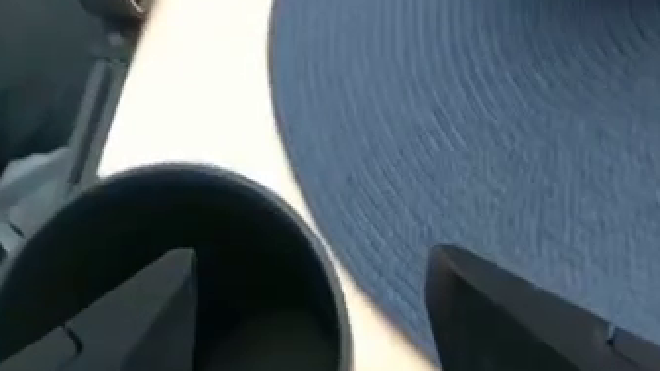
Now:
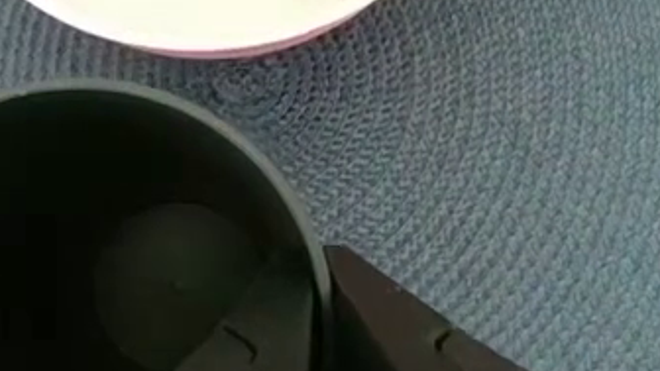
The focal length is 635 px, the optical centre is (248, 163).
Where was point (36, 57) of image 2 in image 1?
[530, 16]
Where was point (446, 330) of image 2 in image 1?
on the gripper
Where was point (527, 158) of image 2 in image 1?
out of view
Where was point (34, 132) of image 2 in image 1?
on the gripper
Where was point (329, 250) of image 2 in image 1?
on the gripper
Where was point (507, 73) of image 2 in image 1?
out of view
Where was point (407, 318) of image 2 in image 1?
on the gripper
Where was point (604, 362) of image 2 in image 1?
out of view
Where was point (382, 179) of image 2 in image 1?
out of view
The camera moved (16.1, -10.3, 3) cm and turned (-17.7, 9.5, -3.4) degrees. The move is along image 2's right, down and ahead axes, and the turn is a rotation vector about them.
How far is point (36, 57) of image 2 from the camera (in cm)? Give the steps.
Same point in image 1: (530, 16)
Lens distortion: small
Corrected for the turn = (530, 16) rotated by (17.7, -9.5, 3.4) degrees = (452, -181)
Parallax in x = 452 - 36 = 416 px
Pixels from centre = 452 - 248 = 204 px
Depth = (focal length * move right - pixels from centre * move ahead) / parallax = (635 * 16.1 - 204 * 3) / 416 = (10223.5 - 612) / 416 = 9611.5 / 416 = 23.1 cm
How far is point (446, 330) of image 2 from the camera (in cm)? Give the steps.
Same point in image 1: it moves with the camera, so can't triangulate
Estimated depth ≈ 7.2 cm
